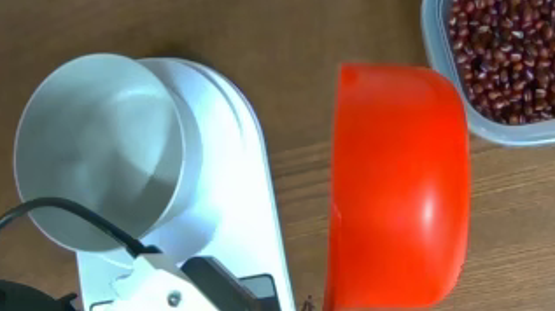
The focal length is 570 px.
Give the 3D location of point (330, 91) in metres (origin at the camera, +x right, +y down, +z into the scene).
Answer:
(0.037, -0.044, 0.391)

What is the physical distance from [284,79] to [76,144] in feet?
0.489

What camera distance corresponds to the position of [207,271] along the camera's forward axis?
28.1cm

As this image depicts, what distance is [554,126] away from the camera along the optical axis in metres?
0.272

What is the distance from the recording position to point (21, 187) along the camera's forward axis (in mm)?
370

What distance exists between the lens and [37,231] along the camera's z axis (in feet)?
1.539

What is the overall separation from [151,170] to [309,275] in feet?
0.415

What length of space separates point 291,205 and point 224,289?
4.94 inches

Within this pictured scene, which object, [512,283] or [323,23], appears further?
[323,23]

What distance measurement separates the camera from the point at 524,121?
30.1cm

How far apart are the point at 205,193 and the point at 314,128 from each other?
0.280 feet

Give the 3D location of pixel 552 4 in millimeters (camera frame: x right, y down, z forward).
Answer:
(152, -84, 297)

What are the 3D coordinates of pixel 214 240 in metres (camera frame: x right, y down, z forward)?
(-0.041, 0.056, 0.388)

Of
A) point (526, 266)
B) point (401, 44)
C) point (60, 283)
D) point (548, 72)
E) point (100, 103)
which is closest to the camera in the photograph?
point (548, 72)

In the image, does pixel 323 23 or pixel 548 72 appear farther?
pixel 323 23

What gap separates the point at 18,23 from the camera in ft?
1.617

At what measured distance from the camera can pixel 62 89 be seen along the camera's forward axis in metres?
0.377

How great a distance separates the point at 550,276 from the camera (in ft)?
1.094

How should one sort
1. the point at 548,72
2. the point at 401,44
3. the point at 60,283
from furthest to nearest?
the point at 60,283 → the point at 401,44 → the point at 548,72

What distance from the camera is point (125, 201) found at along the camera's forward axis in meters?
0.393

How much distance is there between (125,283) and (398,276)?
0.195 m

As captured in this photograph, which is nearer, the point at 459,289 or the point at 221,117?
the point at 459,289

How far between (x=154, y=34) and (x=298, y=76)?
12.3cm
